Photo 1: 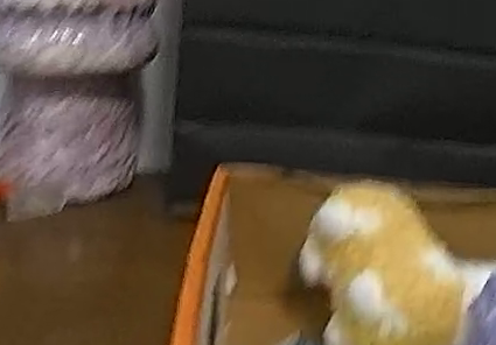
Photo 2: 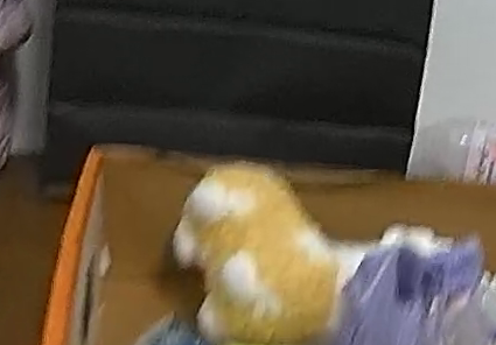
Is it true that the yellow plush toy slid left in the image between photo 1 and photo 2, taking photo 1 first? yes
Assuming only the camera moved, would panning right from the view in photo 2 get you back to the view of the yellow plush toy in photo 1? no
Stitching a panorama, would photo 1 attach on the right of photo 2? no
